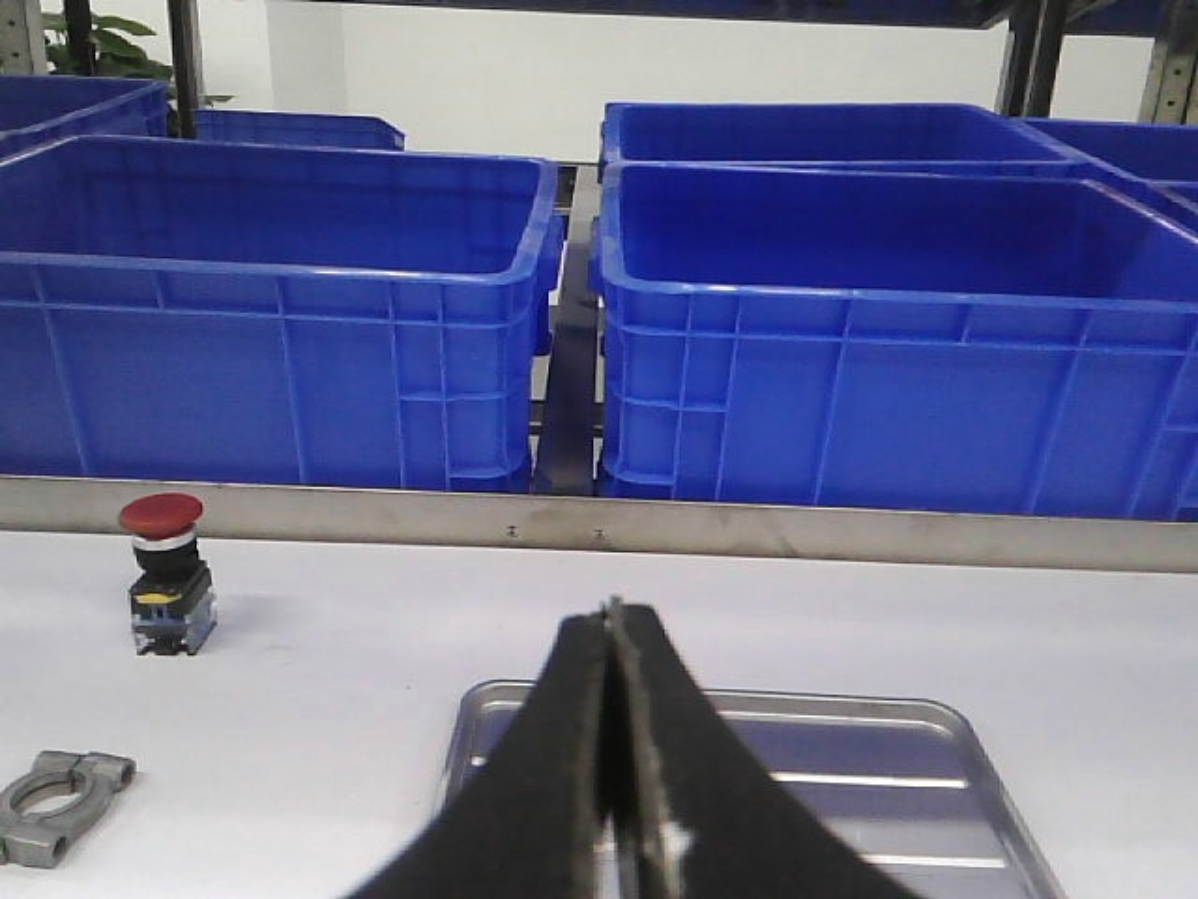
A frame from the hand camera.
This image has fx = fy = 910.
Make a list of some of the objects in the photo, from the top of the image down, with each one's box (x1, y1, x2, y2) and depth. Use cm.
- blue plastic bin: [0, 75, 168, 157]; 107.7 cm
- blue plastic bin: [603, 103, 1078, 174]; 106.1 cm
- blue plastic bin: [1024, 120, 1198, 182]; 99.7 cm
- blue plastic bin: [0, 139, 560, 489]; 53.8 cm
- blue plastic bin: [599, 165, 1198, 519]; 53.5 cm
- black bottle with red cap: [120, 493, 217, 656]; 46.0 cm
- gray tray: [442, 682, 1063, 899]; 40.0 cm
- gray metal wrench: [0, 751, 137, 869]; 34.0 cm

